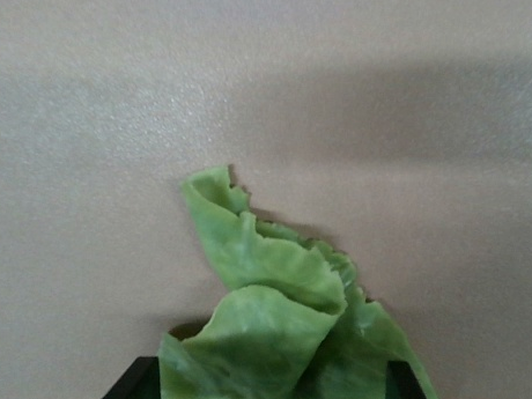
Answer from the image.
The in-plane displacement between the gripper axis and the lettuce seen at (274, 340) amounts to 0.2 cm right and 2.2 cm up.
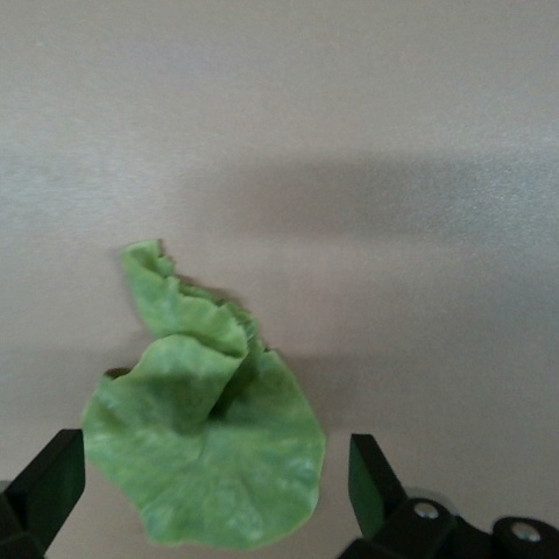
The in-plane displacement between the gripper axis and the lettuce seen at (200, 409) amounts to 0.9 cm left and 0.5 cm up.
